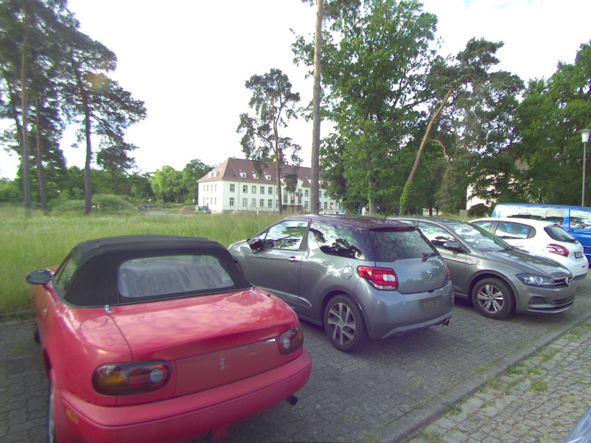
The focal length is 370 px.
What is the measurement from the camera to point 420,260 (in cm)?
401

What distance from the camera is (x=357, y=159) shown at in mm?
44165

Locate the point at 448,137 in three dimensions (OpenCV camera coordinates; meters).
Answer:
(17.39, -9.21, 40.66)

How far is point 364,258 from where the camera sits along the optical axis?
156 inches

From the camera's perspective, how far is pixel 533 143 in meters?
48.2

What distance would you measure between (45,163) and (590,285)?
5290 centimetres

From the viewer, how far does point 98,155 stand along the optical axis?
42347mm

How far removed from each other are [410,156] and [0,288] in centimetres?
4062

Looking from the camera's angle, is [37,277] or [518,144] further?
[518,144]

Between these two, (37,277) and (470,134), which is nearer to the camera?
(37,277)

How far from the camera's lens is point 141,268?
378 centimetres

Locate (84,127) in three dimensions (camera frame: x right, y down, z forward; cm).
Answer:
(-2126, -918, 3820)

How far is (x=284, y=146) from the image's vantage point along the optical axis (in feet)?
182

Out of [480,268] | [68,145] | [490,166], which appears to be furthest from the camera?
[490,166]

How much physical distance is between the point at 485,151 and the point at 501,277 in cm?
4863

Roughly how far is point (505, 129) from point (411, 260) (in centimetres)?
5862

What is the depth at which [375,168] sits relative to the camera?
1671 inches

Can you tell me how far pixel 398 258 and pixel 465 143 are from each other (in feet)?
131

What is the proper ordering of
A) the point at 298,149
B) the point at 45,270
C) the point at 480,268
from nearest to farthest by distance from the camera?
the point at 45,270, the point at 480,268, the point at 298,149

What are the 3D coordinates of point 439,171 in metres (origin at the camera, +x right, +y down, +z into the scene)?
(16.41, -5.47, 40.76)

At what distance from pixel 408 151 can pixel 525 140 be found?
1746 cm

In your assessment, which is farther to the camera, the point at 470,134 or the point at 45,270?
the point at 470,134

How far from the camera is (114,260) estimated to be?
9.13 ft
